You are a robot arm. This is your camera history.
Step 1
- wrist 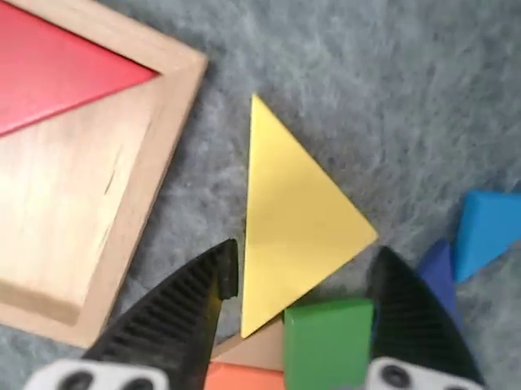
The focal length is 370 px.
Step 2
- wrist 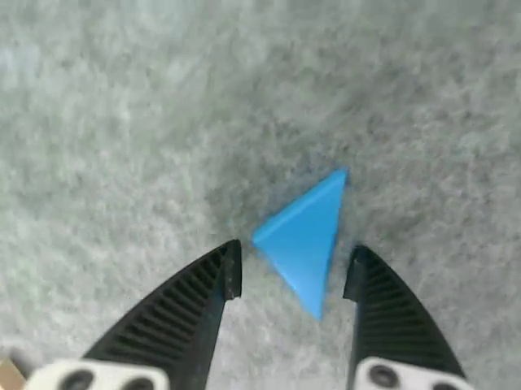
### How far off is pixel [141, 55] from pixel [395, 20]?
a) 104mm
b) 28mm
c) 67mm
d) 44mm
c

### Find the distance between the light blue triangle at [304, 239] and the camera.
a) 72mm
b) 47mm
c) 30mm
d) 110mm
d

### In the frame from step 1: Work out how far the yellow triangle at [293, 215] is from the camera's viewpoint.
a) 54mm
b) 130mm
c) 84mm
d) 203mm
b

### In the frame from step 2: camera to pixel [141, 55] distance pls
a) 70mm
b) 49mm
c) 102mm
c

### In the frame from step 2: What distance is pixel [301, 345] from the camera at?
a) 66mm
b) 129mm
b

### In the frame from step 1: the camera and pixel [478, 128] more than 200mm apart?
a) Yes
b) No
b

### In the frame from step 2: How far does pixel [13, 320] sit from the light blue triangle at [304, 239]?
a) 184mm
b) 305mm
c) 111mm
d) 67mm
c

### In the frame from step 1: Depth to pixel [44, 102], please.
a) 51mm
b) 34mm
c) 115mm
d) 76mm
c

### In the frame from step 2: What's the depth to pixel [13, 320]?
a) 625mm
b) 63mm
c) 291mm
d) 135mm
d

